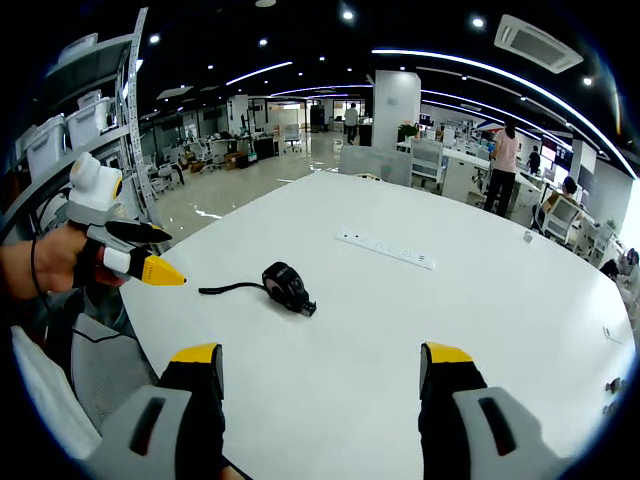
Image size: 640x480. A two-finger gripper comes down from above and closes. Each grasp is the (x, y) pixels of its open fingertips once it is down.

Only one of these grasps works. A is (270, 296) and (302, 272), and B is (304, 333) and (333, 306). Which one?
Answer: A

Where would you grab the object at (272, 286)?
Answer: [[266, 294], [301, 272]]

